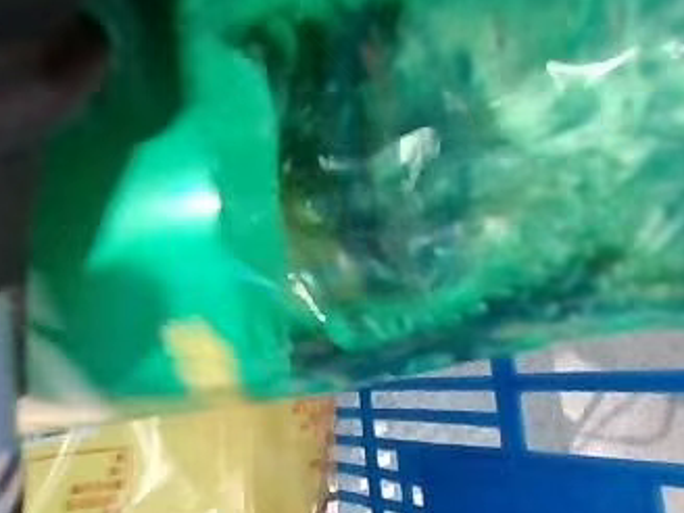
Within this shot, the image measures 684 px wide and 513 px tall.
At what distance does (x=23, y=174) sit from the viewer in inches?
2.28

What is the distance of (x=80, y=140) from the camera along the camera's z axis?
74 millimetres

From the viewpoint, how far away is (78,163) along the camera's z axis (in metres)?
0.074

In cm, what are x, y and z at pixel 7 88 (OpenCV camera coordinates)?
(-2.7, -1.4, 4.8)

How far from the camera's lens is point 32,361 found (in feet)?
0.267

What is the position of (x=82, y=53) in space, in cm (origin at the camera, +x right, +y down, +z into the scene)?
(-2.3, -1.8, 5.5)

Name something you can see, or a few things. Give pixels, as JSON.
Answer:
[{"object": "crinkly green snack bag", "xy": [505, 172]}]

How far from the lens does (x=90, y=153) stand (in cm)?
7.4

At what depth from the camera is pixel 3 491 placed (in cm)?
7.7

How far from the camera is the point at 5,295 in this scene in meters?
0.064

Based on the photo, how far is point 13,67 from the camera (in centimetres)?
4.9
